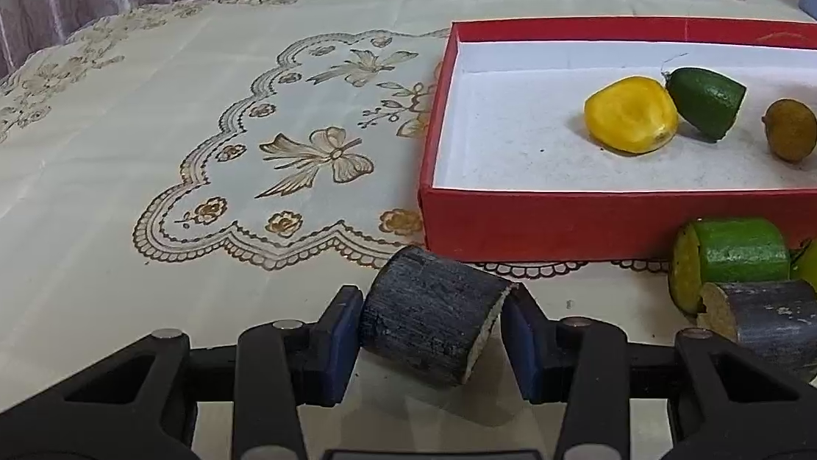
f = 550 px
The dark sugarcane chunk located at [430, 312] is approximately 3.3 centimeters in width.
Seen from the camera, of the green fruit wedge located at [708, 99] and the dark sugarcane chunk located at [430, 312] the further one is the green fruit wedge.
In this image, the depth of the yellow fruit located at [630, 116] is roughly 25.0 centimeters.
